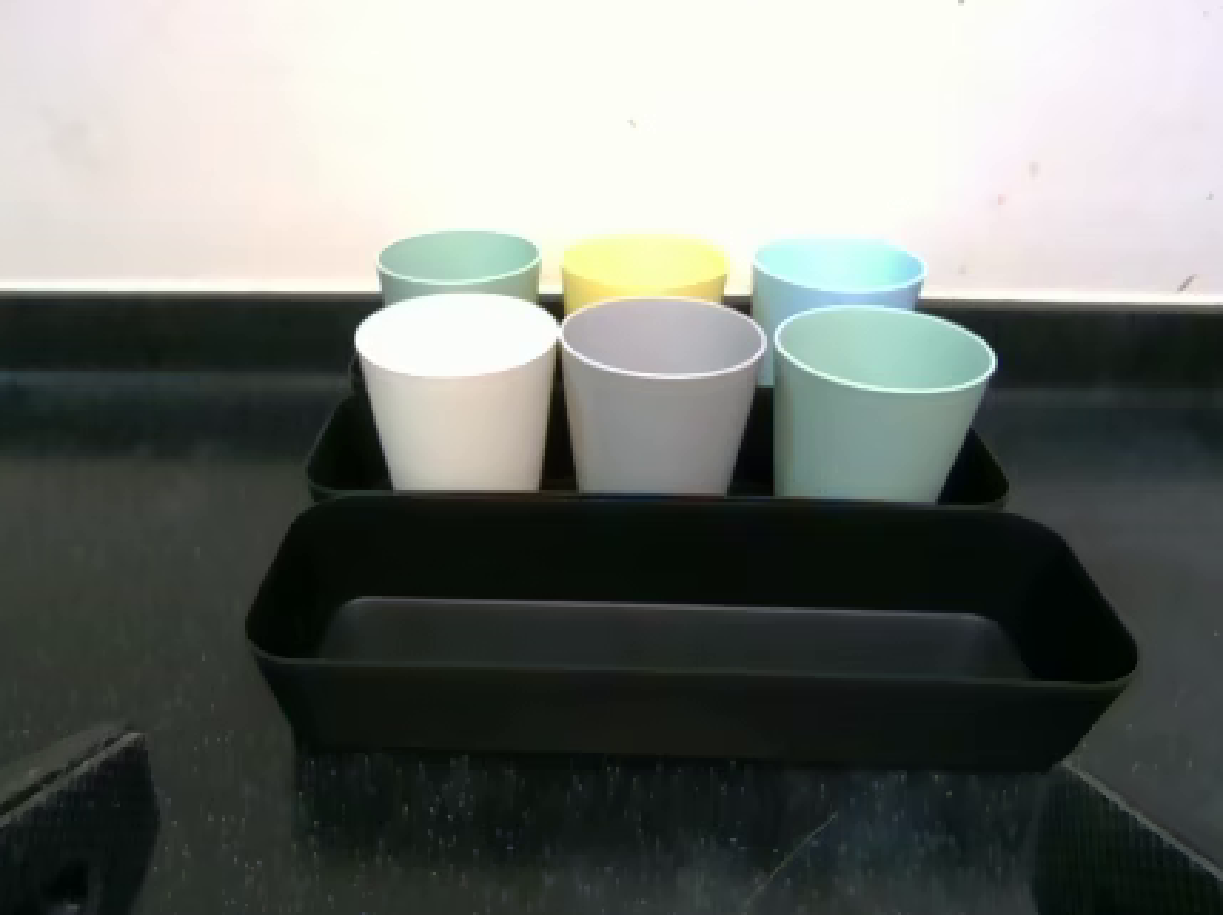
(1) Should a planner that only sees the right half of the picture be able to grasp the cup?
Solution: yes
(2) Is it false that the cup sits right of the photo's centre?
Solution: no
